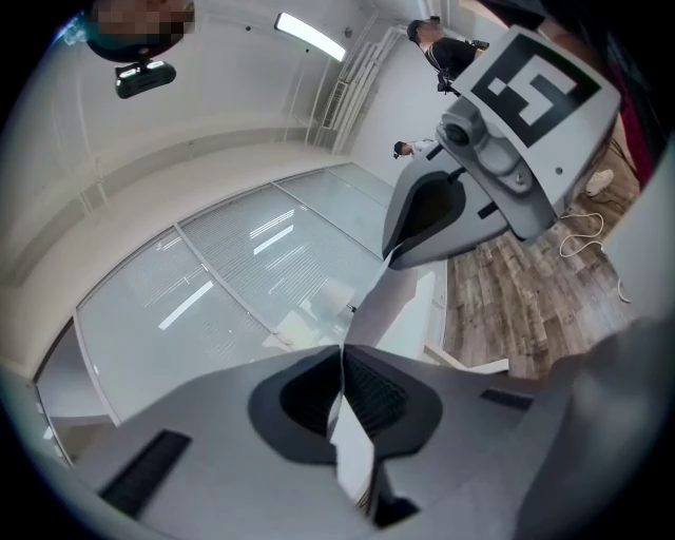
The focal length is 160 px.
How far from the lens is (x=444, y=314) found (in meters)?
1.376

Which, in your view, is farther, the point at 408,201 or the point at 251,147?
the point at 251,147

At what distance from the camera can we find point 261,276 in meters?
0.932

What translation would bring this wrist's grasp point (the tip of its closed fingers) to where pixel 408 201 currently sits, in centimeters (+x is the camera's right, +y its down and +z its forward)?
(5.0, -11.2, 1.2)

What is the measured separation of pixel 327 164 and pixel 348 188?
0.645 m

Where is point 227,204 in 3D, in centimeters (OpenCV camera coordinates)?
(-93.4, -56.3, 110.5)

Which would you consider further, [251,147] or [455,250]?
[251,147]

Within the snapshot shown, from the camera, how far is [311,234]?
4.179 feet

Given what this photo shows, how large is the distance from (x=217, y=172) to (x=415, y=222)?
6.293 feet

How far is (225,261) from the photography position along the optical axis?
2.903 feet

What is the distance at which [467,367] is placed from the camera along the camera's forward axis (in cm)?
78.9

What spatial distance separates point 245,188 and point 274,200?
12.08 inches

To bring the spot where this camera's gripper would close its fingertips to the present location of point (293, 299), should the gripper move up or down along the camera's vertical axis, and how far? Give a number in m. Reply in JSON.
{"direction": "down", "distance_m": 0.114}

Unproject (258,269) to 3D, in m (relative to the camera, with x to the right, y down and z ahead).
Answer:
(-0.515, -0.014, 0.950)

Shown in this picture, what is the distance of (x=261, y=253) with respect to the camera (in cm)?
101.2

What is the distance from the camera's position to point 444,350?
1.092 meters

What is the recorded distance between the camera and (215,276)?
0.813m

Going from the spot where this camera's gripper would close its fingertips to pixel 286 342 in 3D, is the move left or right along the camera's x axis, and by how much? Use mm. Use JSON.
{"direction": "left", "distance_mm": 293}

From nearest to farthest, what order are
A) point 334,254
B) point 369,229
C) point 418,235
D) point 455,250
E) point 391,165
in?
point 455,250 < point 418,235 < point 334,254 < point 369,229 < point 391,165

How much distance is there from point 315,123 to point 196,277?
9.533 ft

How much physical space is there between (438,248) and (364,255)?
4.241 ft

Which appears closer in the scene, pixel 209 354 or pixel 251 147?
pixel 209 354

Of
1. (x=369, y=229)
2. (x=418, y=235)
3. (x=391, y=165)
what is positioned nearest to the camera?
(x=418, y=235)

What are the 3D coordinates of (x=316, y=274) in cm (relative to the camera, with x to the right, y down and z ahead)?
(-15.9, 2.2, 109.9)

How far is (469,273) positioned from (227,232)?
7.185 ft

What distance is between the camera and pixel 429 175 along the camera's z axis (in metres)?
0.106

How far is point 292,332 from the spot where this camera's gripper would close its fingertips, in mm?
836
